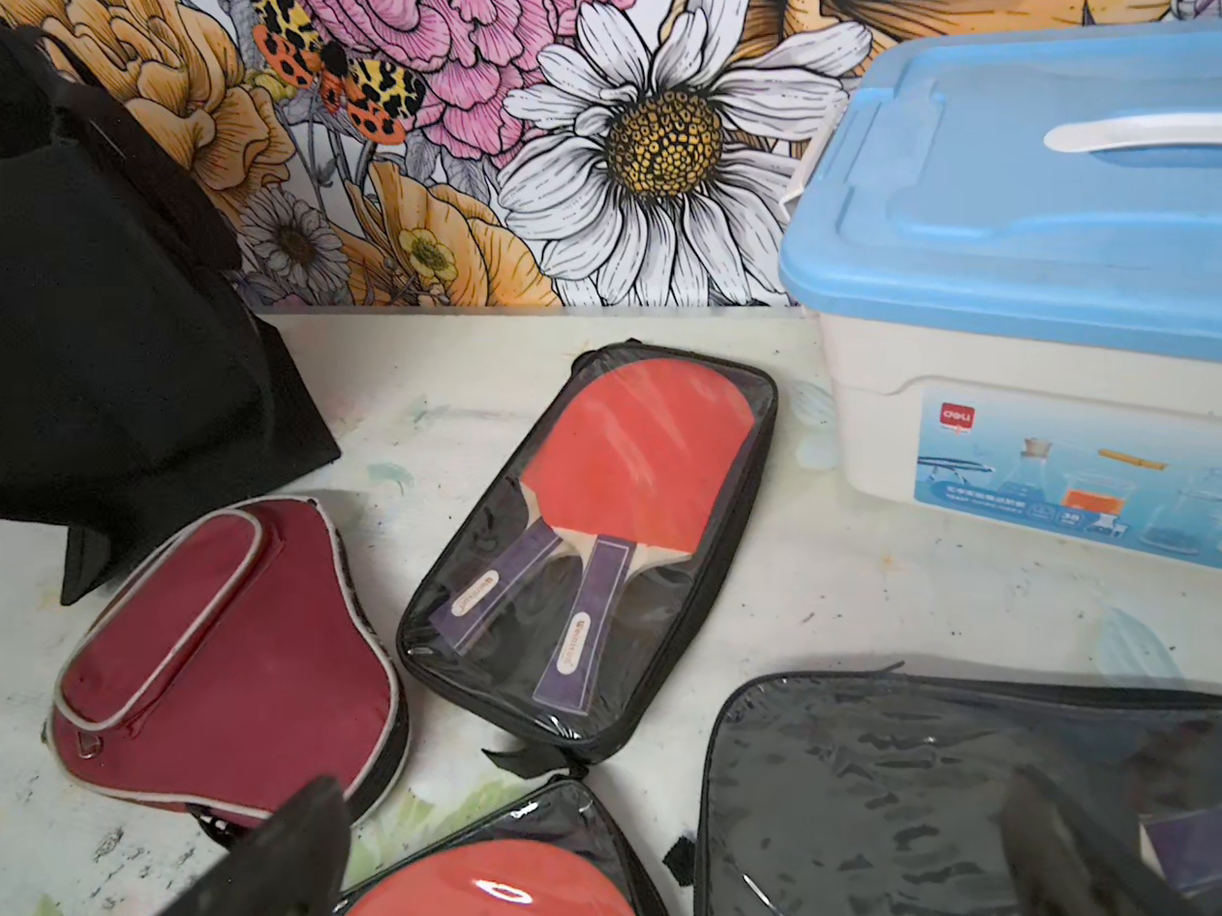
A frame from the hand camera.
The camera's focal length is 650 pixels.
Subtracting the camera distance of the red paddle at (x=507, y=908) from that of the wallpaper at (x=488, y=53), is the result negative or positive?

positive

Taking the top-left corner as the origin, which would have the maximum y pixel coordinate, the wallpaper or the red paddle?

the red paddle

